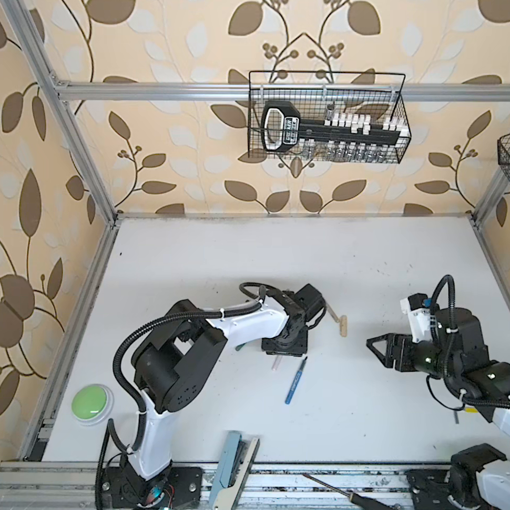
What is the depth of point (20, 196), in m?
0.84
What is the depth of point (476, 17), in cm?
82.1
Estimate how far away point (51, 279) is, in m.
0.95
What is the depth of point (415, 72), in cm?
90.9
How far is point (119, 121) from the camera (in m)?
1.01
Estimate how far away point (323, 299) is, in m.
0.79
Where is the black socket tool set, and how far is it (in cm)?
(337, 136), 85.8 cm
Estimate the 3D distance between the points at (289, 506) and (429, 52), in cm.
100.3
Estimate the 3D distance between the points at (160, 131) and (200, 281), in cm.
41.7
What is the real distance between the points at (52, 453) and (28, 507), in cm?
9.6
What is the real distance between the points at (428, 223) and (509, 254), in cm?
24.4
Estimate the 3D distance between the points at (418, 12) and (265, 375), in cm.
85.5
